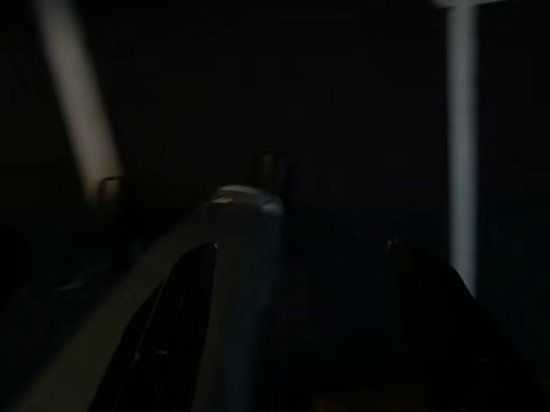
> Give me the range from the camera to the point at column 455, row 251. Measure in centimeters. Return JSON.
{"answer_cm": 64.0}
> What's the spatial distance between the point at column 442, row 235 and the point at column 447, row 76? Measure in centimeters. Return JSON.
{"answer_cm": 28.3}
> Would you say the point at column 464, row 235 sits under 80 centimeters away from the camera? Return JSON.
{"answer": true}
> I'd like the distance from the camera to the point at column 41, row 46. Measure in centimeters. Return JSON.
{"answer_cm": 55.2}
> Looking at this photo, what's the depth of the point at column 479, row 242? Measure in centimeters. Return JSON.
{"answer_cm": 63.7}
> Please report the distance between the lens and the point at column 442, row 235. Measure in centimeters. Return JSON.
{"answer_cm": 63.3}
